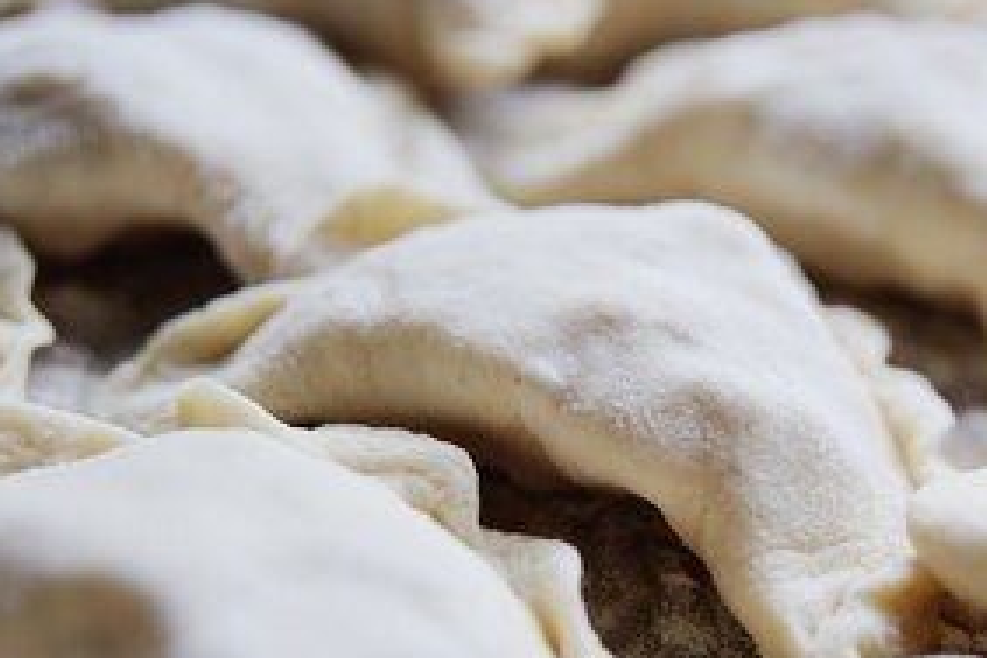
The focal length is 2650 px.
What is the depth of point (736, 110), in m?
0.304
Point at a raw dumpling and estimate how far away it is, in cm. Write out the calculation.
Position in the image: (617, 393)
Endpoints: (232, 295), (904, 498)
Apparent size = sqrt((904 - 232)**2 + (498 - 295)**2) = 702 px
True size ~ 6.8 cm
Distance from the camera = focal length * true size / apparent size = 2650 * 6.8 / 702 = 25.7 cm
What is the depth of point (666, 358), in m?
0.254
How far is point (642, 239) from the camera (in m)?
0.268
